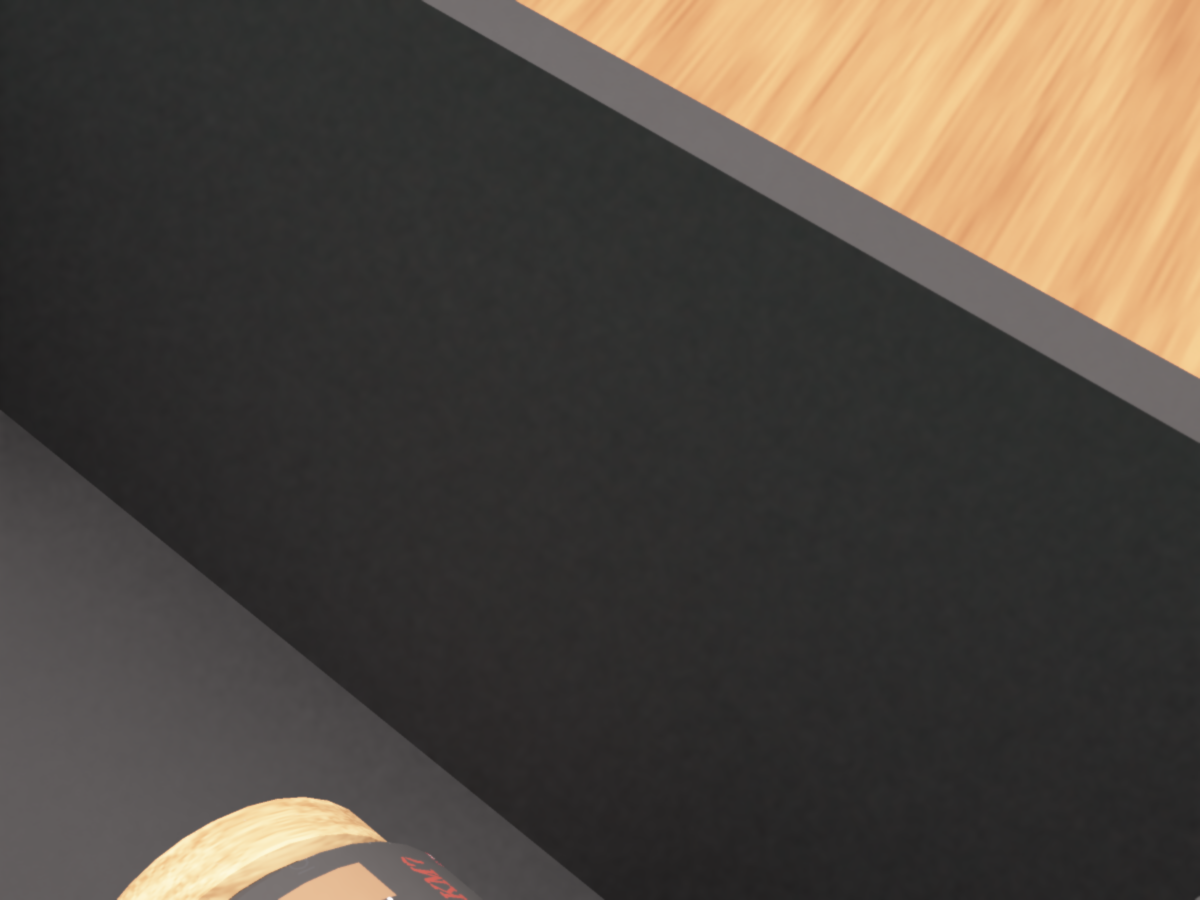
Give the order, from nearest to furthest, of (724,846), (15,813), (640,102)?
1. (640,102)
2. (724,846)
3. (15,813)

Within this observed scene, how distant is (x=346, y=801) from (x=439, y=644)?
38mm

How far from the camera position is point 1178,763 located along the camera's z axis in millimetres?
408

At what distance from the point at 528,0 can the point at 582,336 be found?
14.28 inches

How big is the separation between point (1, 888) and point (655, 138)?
20.6 cm

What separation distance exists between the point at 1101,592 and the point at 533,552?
137 millimetres

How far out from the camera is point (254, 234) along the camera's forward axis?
21.58 inches

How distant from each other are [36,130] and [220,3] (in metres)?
0.091

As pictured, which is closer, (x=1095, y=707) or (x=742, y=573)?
(x=1095, y=707)

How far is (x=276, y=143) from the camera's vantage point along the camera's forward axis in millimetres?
528

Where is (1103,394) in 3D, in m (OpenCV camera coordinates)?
(0.064, -0.007, 0.389)

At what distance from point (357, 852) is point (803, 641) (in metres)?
0.075

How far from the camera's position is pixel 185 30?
1.760 ft

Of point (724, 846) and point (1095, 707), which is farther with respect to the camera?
point (724, 846)

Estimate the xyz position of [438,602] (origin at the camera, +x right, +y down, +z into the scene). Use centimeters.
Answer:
(-2.9, 2.8, 55.2)

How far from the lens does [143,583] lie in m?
0.625

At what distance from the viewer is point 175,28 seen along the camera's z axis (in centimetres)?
53.9

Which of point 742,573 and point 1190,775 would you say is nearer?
point 1190,775

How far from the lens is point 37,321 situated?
2.095 ft

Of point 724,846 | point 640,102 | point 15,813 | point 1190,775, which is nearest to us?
point 1190,775

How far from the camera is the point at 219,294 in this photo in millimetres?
569

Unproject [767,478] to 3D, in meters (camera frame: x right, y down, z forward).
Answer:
(0.025, 0.004, 0.455)

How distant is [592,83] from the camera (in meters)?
0.452
